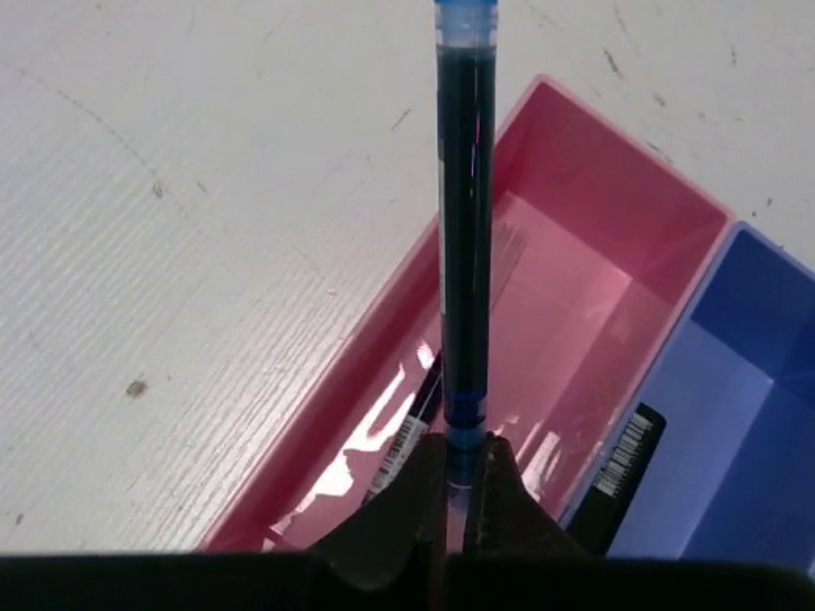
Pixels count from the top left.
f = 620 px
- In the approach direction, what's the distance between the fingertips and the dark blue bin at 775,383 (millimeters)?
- 81 mm
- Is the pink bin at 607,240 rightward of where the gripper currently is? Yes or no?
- yes
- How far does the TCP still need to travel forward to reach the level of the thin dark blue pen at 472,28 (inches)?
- 0.5 in
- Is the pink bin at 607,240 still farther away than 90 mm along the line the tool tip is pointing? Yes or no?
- yes
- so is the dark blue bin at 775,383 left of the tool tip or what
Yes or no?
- no
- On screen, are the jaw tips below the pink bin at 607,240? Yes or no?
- yes
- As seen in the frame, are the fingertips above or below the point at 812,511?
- above
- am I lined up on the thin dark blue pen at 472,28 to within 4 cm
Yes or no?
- no
